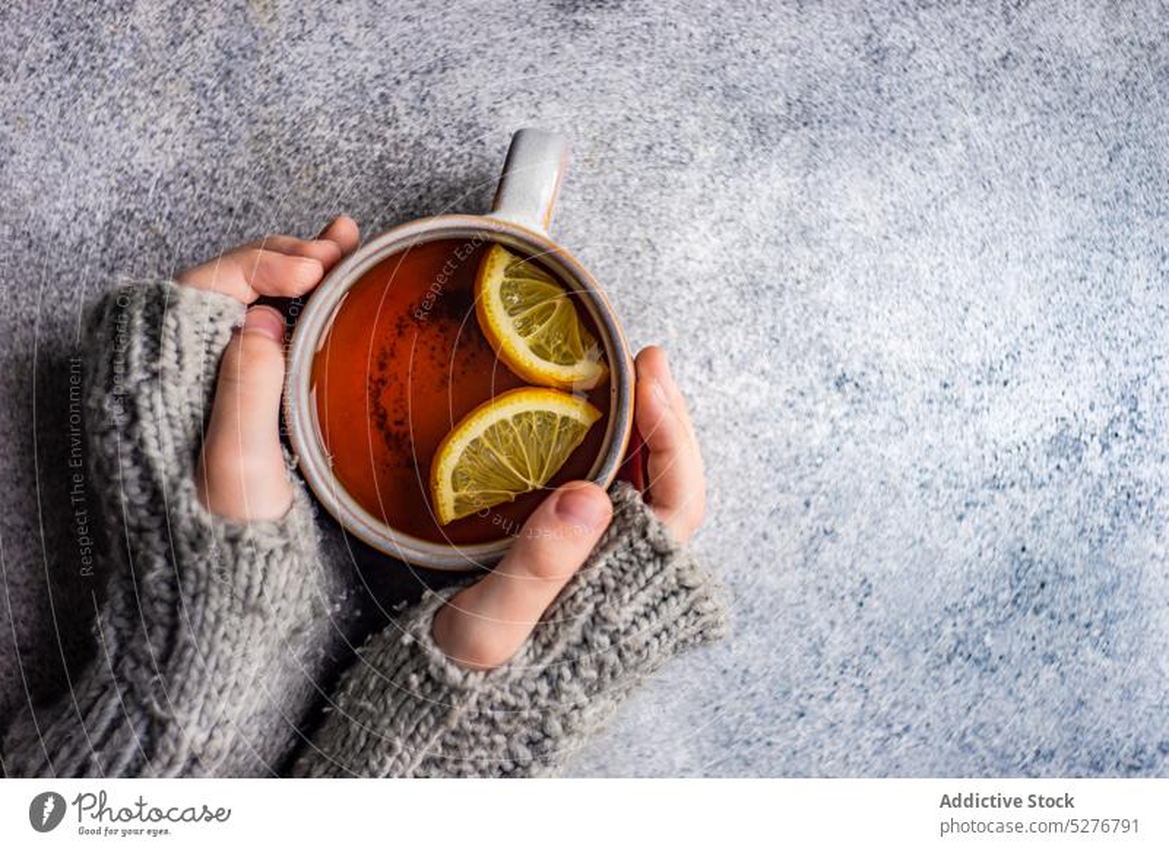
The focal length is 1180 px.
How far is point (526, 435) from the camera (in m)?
0.327
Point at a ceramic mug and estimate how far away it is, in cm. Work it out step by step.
Pixel: (496, 225)
Endpoints: (342, 523), (566, 146)
Apparent size = sqrt((566 - 342)^2 + (523 - 146)^2) = 439 px
Actual size ≈ 12.0 cm
Depth = focal length * actual size / apparent size = 1180 * 12.0 / 439 = 32.3 cm
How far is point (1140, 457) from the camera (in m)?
0.371
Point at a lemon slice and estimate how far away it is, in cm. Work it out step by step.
Pixel: (506, 449)
Endpoints: (431, 497), (583, 399)
Apparent size = sqrt((583 - 431)^2 + (497 - 399)^2) = 181 px
Actual size ≈ 5.0 cm
Depth = focal length * actual size / apparent size = 1180 * 5.0 / 181 = 32.6 cm
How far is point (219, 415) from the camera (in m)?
0.334
